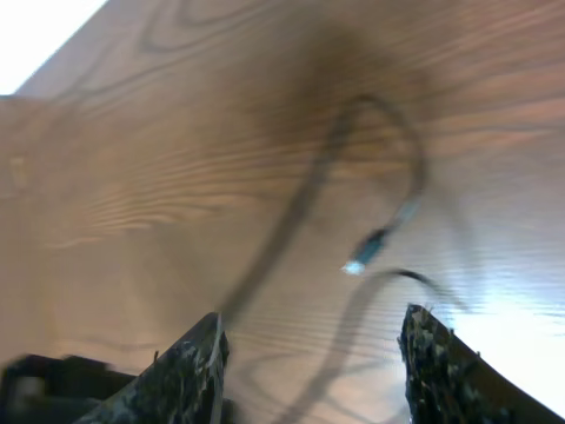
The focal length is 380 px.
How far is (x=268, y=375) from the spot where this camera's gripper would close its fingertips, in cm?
41.3

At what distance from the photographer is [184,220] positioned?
0.536 meters

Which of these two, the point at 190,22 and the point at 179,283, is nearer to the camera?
the point at 190,22

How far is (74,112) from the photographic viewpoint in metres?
0.690

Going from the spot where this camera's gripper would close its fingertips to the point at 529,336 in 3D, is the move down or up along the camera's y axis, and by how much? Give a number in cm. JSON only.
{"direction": "down", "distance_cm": 6.4}

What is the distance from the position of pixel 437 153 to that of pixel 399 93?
0.063 metres

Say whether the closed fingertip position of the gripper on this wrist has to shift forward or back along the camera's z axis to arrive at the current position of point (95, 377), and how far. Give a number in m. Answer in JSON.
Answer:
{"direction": "forward", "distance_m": 0.109}

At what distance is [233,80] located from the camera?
1.471 ft

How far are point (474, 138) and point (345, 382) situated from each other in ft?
0.908

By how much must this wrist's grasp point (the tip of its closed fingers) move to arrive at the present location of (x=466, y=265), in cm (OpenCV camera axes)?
(14.9, 1.1, 21.7)

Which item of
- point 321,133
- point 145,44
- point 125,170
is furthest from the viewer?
point 125,170

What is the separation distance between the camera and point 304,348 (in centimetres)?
43.2

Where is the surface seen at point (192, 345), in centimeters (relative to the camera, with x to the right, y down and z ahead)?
(-1.8, 2.7, 7.7)

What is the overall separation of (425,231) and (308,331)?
178 millimetres

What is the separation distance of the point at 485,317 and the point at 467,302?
0.018 m

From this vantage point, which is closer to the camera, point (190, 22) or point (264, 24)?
point (264, 24)

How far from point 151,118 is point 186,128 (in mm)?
79

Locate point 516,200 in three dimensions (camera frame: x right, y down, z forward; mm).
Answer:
(180, -9, 283)

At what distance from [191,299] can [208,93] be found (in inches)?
11.11

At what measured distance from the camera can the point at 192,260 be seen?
53.6cm

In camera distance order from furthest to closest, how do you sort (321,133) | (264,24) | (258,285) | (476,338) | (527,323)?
(258,285) > (264,24) > (321,133) > (476,338) > (527,323)

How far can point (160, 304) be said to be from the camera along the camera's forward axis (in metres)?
0.597

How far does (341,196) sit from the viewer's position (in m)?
0.377

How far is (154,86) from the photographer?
21.30 inches

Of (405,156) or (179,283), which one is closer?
(405,156)

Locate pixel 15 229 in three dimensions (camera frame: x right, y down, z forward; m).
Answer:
(-0.573, 0.037, 0.851)

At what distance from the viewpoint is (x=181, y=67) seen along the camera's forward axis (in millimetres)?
501
